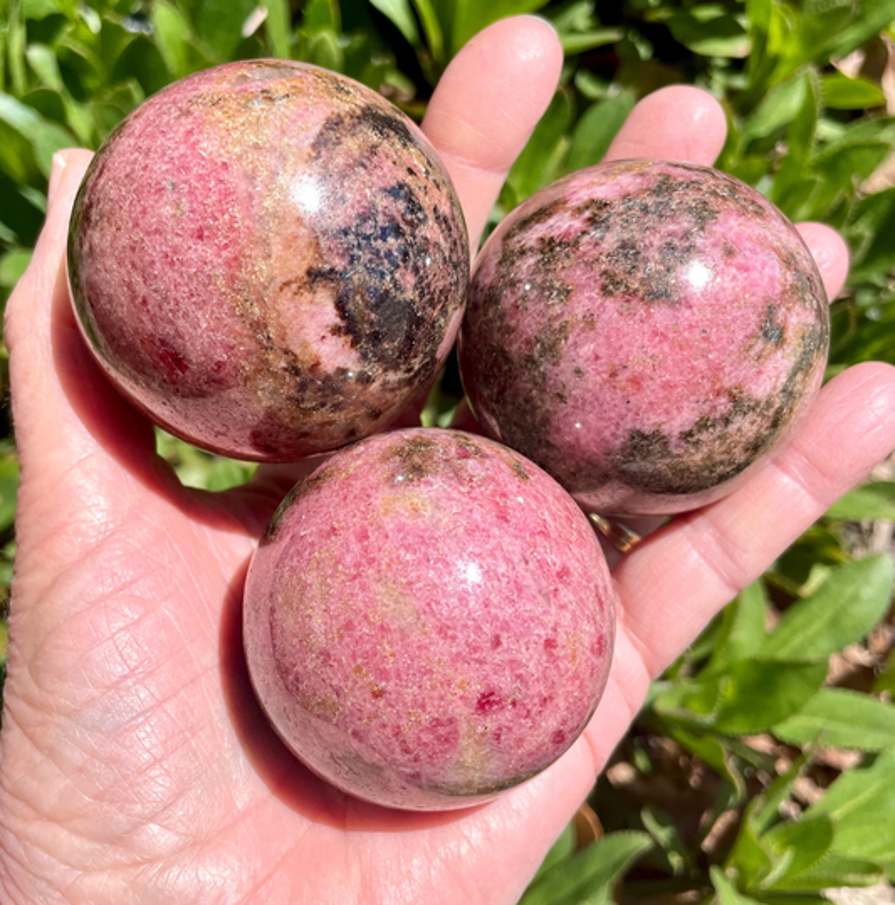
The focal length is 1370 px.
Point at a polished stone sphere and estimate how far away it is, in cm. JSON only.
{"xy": [267, 259], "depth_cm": 19.1}
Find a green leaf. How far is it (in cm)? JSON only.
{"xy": [743, 695], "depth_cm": 26.3}
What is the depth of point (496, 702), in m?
0.192
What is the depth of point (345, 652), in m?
0.192
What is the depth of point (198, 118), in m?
0.194
